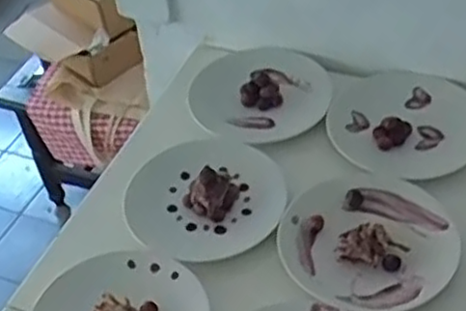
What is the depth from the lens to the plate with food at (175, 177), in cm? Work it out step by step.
Edges: (124, 200), (287, 200)
Physical span across the line of sight ≈ 21.4 cm
Span in pixels = 287 - 124 = 163 px
Focal length ≈ 720 px
Distance from the camera = focal length × physical span / span in pixels = 720 × 21.4 / 163 = 94.5 cm
